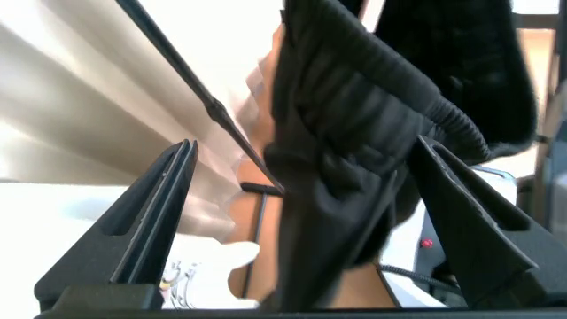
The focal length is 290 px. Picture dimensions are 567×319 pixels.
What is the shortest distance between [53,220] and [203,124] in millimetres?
622

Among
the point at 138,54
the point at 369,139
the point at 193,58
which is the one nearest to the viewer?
the point at 369,139

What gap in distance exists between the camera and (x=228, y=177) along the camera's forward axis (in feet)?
3.847

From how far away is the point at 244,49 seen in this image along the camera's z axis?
1.179 meters

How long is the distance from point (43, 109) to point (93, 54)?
0.406 ft

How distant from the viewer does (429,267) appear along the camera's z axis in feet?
3.071

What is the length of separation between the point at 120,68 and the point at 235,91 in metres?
0.611

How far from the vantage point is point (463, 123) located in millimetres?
152

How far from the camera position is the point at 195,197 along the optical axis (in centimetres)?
103.8

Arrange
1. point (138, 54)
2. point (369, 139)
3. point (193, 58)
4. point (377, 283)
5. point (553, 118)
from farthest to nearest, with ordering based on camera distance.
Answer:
point (377, 283) → point (193, 58) → point (138, 54) → point (553, 118) → point (369, 139)

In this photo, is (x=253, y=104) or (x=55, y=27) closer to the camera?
(x=55, y=27)

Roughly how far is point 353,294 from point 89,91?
1.094 m

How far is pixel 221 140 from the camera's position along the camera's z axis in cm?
111.9

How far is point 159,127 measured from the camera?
0.707 meters

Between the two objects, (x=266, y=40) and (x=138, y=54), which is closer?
(x=138, y=54)

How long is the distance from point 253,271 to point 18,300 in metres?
0.997

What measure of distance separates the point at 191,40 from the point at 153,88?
0.196 m

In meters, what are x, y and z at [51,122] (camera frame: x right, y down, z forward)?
(-0.378, -0.062, 0.476)

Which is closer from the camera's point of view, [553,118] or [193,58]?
[553,118]

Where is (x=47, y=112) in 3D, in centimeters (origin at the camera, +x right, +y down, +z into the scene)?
(-37.2, -7.7, 46.0)

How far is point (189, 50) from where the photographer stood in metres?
0.798

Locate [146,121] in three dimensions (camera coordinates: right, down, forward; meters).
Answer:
(-0.302, -0.086, 0.651)

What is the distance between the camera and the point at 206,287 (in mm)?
721
